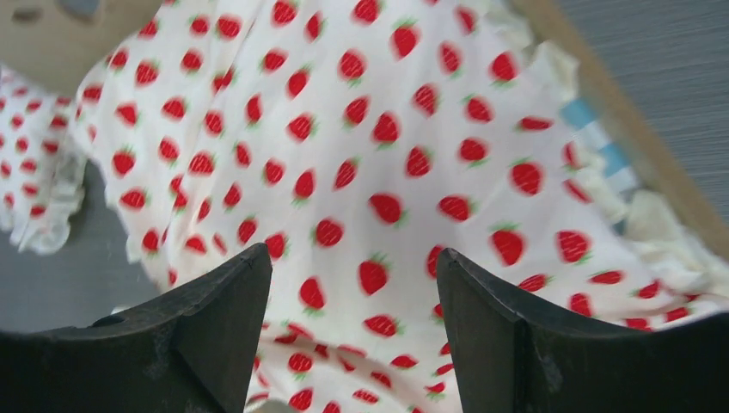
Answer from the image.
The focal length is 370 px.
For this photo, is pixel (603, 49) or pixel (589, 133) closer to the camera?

Pixel (589, 133)

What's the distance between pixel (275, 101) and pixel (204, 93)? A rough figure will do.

About 70 millimeters

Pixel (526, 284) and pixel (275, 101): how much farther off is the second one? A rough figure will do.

About 46 millimeters

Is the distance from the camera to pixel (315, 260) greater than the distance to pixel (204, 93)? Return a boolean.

False

